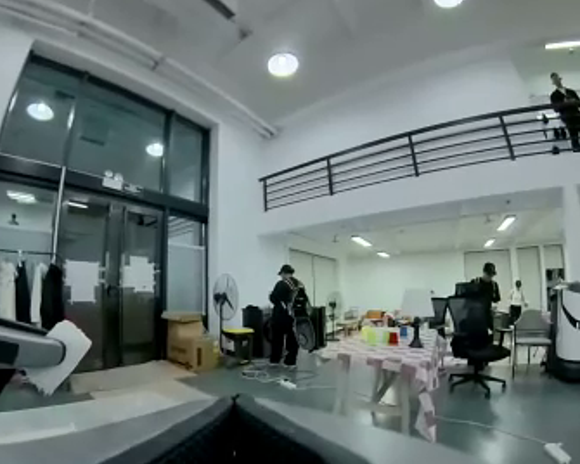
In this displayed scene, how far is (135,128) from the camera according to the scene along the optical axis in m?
3.623

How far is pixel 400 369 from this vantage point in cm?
118.9

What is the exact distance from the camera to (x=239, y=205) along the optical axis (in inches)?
194.07

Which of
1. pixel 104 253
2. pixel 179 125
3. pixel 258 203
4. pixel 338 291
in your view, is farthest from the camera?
pixel 338 291

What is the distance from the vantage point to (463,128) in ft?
12.412

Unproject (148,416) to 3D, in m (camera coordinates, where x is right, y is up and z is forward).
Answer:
(-0.369, -0.496, 0.529)

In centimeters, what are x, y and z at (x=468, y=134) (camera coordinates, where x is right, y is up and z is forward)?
(274.7, 152.9, 372.8)

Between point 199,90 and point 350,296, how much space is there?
6.172 meters

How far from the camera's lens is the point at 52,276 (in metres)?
1.963

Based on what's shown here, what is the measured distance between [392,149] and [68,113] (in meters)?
4.909

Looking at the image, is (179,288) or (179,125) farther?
(179,125)

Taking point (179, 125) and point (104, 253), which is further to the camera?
point (179, 125)

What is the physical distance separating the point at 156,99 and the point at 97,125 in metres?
1.139

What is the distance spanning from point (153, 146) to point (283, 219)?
8.779ft

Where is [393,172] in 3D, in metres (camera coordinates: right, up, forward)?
(1.702, 0.986, 4.283)

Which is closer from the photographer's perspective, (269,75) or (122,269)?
(122,269)

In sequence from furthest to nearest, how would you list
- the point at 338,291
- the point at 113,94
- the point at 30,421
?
1. the point at 338,291
2. the point at 113,94
3. the point at 30,421

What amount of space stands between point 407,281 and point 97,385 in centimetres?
690.2

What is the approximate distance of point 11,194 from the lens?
6.495ft

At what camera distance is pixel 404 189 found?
401.6 centimetres

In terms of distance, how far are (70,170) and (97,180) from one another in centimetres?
38.6

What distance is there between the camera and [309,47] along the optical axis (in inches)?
166.73

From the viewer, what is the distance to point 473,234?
5258mm
